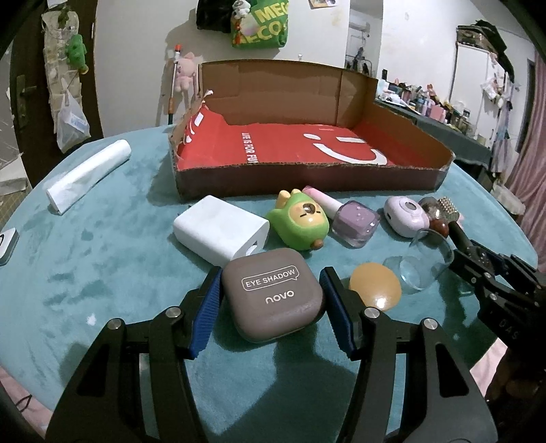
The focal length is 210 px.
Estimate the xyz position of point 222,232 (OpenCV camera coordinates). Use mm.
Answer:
(-32, 10, 135)

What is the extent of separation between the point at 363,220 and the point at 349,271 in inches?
1.79

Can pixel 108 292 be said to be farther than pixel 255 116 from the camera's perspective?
No

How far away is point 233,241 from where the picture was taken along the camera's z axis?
5.10 inches

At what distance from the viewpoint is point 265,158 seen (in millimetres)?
268

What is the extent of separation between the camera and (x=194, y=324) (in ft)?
0.224

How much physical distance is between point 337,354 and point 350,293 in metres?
0.043

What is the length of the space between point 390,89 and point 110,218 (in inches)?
66.61

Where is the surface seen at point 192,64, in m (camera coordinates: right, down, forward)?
(-0.462, -0.904, 0.936)

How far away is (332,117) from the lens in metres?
0.409

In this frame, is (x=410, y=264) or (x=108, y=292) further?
(x=410, y=264)

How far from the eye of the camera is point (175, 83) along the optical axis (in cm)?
95.9

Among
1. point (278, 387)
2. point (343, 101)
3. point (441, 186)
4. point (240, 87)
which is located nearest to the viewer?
point (278, 387)

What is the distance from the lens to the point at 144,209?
181 millimetres

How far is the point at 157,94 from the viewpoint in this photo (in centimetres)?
104.1

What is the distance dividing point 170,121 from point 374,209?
3.944 feet

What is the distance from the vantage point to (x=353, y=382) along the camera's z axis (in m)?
0.082

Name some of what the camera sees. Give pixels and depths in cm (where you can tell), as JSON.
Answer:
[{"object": "red floor", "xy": [307, 153], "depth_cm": 28.7}, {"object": "white charger", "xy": [220, 230], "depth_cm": 13.6}, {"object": "green toy", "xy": [300, 222], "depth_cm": 14.2}, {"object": "white roll", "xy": [89, 176]}, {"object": "brown eye shadow case", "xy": [273, 293], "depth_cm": 9.7}, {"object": "purple polish bottle", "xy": [355, 223], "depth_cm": 16.0}]
